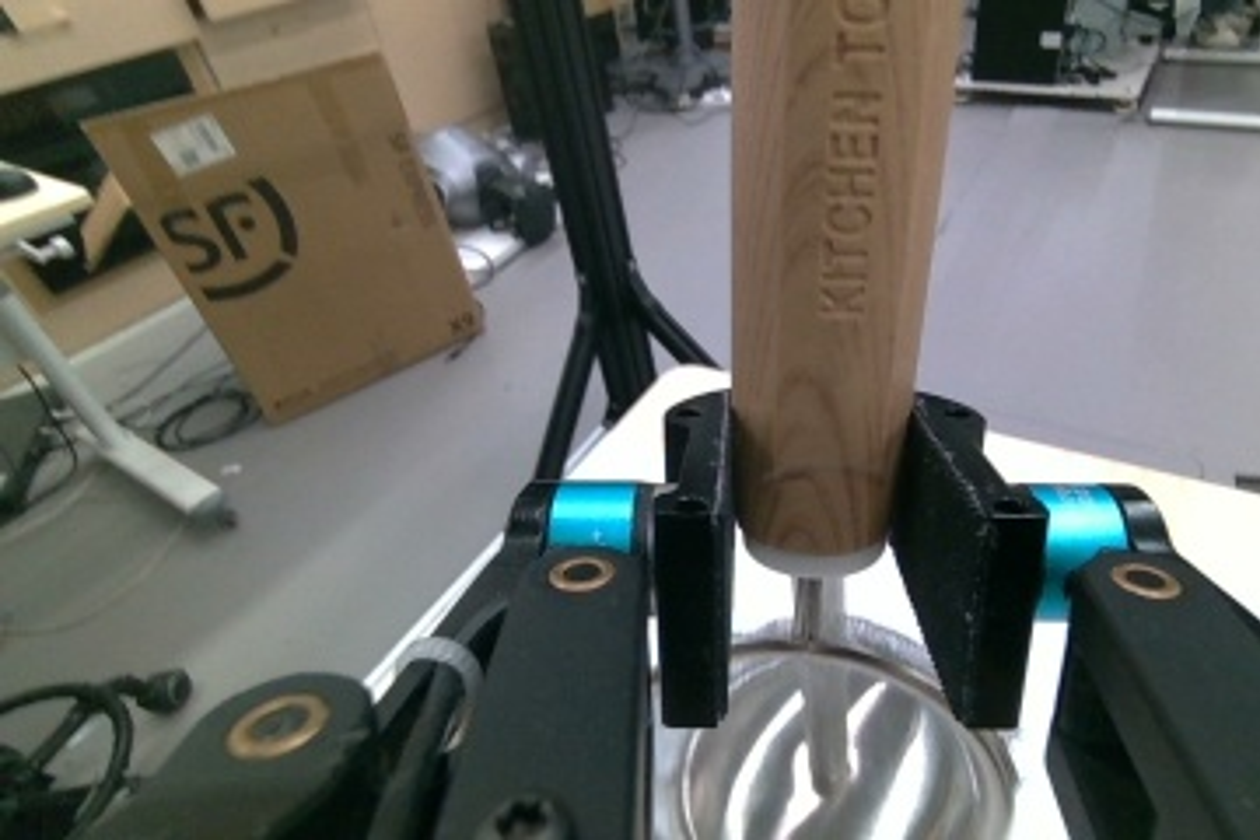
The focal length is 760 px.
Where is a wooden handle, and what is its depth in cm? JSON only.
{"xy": [841, 61], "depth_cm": 7.6}
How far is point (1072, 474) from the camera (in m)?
0.510
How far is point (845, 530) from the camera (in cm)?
9.5
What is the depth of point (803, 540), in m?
0.097
